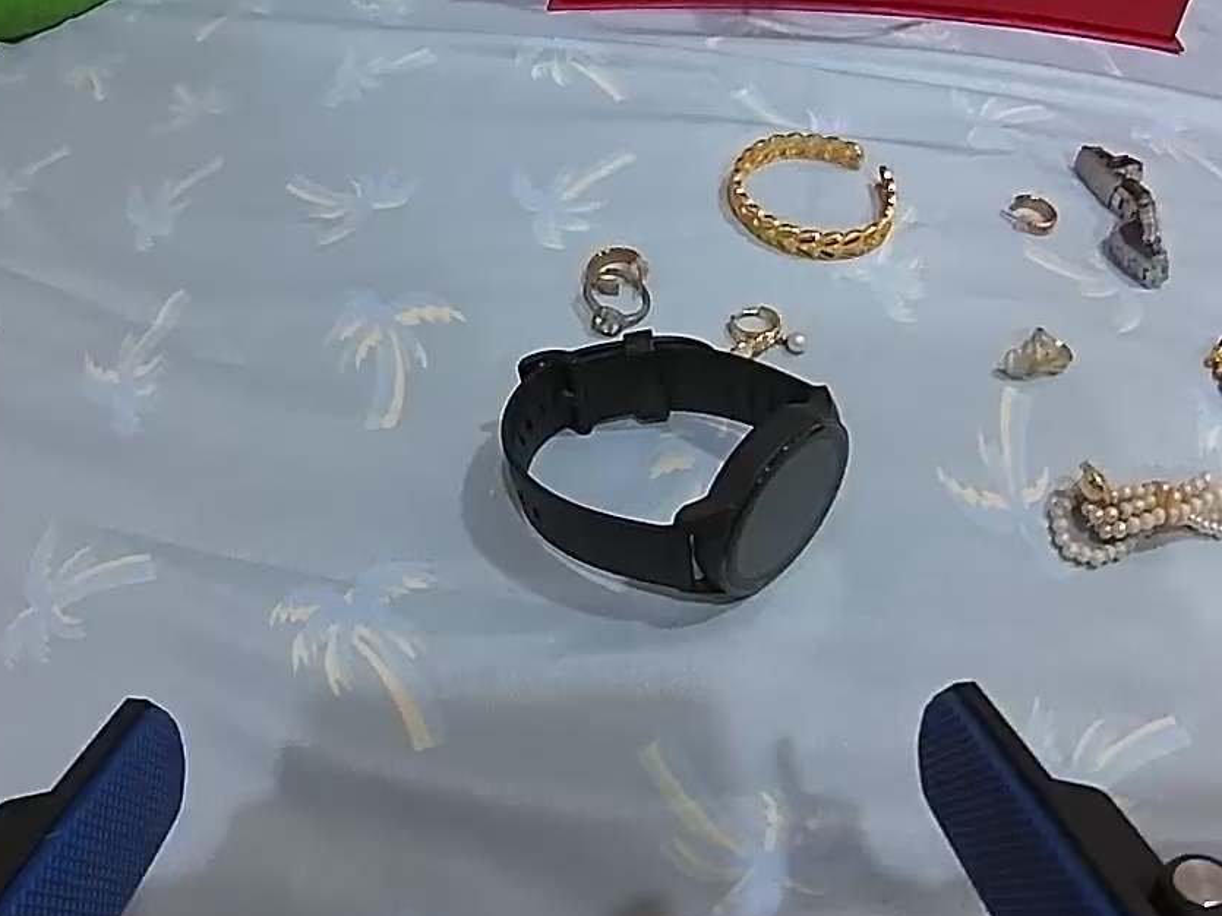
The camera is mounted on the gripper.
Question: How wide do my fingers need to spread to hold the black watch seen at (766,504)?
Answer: 8.2 cm wide.

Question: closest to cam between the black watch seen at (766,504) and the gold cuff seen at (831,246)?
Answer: That would be the black watch.

